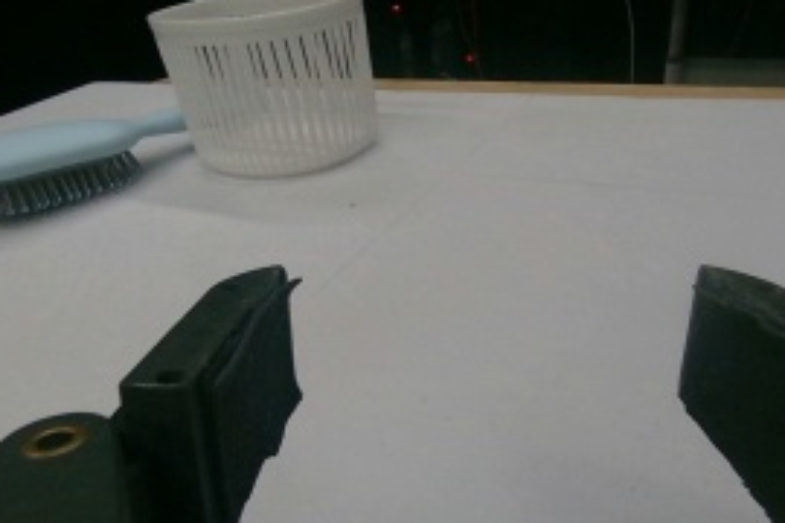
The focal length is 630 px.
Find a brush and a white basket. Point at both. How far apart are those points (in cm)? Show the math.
Brush: at (24, 169), depth ≈ 35.4 cm
White basket: at (266, 53), depth ≈ 34.2 cm
Difference across the image ≈ 15.2 cm
Depth difference = 35.4 - 34.2 = 1.2 cm
Straight-line distance = √(difference across the image² + depth difference²) = √(15.2² + 1.2²) = 15.2 cm
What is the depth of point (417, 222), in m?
0.317
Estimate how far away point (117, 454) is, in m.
0.065
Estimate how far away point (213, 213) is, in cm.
35.4
